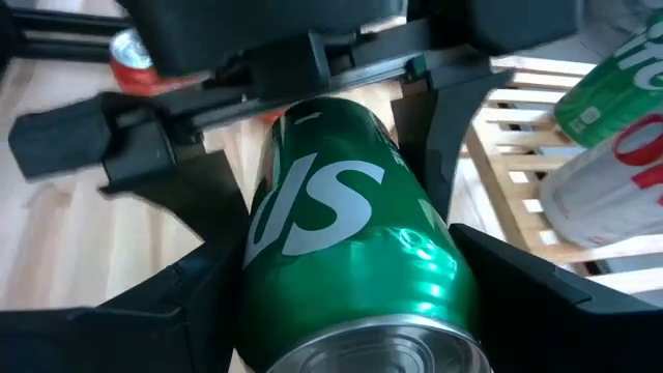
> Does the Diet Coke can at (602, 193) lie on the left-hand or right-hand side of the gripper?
The Diet Coke can at (602, 193)? right.
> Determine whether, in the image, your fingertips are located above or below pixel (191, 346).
The fingertips appear above pixel (191, 346) in the image.
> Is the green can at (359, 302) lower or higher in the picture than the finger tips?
The green can at (359, 302) is lower in the picture.
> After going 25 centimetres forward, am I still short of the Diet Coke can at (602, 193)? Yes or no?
no
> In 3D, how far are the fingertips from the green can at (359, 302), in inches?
approx 1.6 inches
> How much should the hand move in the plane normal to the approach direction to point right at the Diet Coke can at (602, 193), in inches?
You'd move 6.4 inches right and 1.0 inches down.
